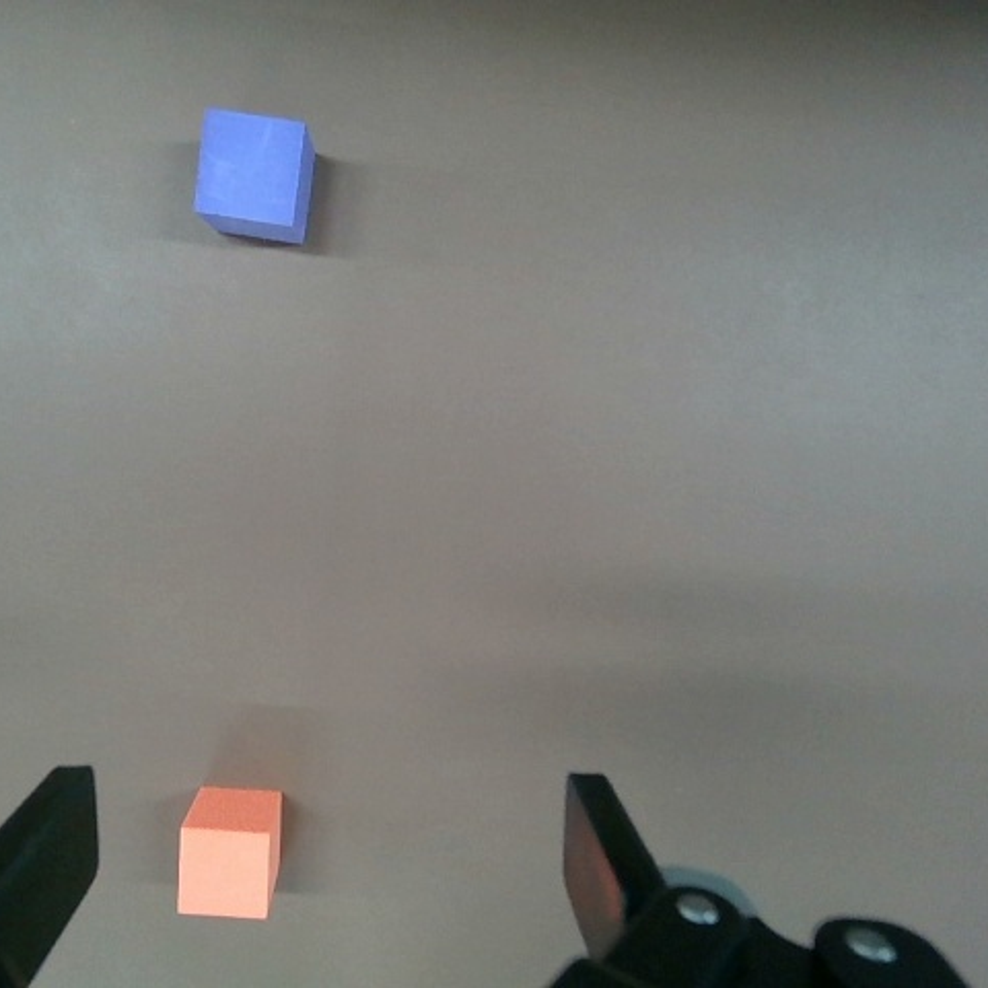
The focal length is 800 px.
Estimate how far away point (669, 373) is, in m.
0.538
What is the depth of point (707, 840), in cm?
58.6
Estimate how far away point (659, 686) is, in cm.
56.8
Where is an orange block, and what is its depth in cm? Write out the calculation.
Position in the image: (231, 851)
Edges: (178, 850), (278, 855)
Apparent size = √((278 - 178)² + (855 - 850)²) = 100 px
Physical size ≈ 6.7 cm
Depth = focal length × physical size / apparent size = 800 × 6.7 / 100 = 53.6 cm
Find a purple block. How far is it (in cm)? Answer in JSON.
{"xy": [254, 173], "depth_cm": 46.2}
